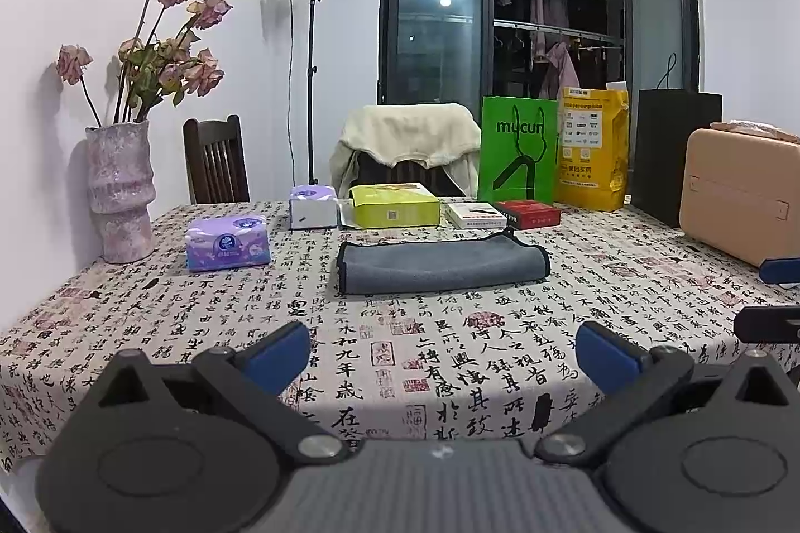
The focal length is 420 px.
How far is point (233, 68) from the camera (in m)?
1.385
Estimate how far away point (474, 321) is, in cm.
47.0
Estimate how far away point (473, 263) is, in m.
0.598
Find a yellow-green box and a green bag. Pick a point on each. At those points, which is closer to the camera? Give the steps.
Yellow-green box: at (393, 205), depth ≈ 81.4 cm
Green bag: at (519, 158), depth ≈ 97.2 cm
Comparison: 81.4 < 97.2
Closer to the camera: yellow-green box
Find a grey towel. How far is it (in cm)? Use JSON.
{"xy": [441, 267], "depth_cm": 57.5}
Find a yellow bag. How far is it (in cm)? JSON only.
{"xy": [592, 149], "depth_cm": 97.7}
